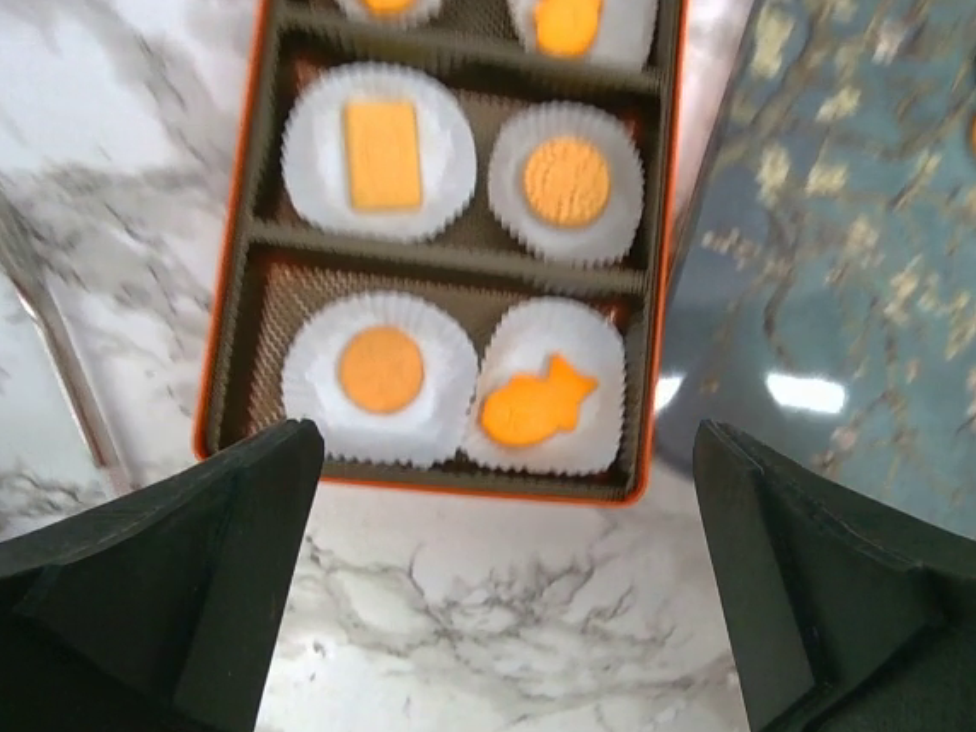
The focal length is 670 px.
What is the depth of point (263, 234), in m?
0.297
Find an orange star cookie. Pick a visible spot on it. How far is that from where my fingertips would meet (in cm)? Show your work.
Where the fingertips would meet: at (504, 437), depth ~ 14.9 cm
Orange star cookie: at (569, 11), depth ~ 35.6 cm
Forward = object depth - fingertip depth = 35.6 - 14.9 = 20.7 cm
Right of the fingertips ~ 2.5 cm
Down from the fingertips ~ -20.2 cm
Distance = sqrt(forward**2 + right**2 + down**2) = sqrt(20.7**2 + 2.5**2 + (-20.2)**2) = 29.0 cm
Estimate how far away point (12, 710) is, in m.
0.064
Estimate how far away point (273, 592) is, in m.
0.125
